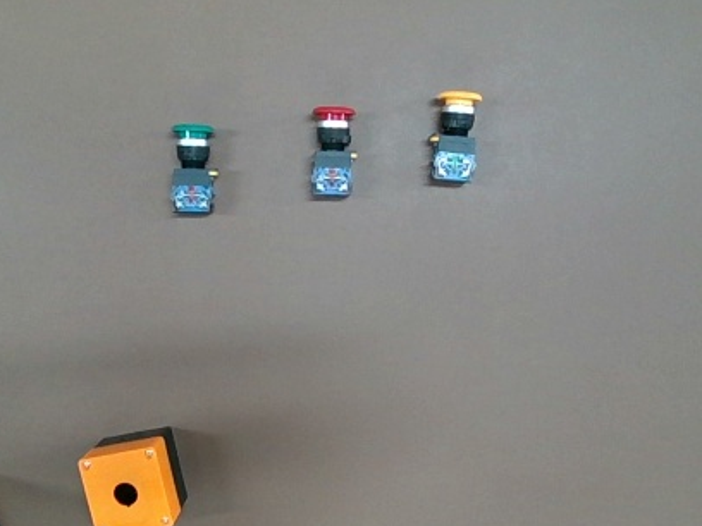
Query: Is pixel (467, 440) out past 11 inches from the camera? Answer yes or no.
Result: Yes.
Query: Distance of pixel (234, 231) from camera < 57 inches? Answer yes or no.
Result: Yes.
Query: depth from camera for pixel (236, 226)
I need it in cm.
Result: 62.5 centimeters.
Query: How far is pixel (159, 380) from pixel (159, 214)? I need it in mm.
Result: 160 millimeters.
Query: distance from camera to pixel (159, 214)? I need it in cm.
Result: 62.2 centimeters.
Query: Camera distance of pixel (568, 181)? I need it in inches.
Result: 24.9 inches.
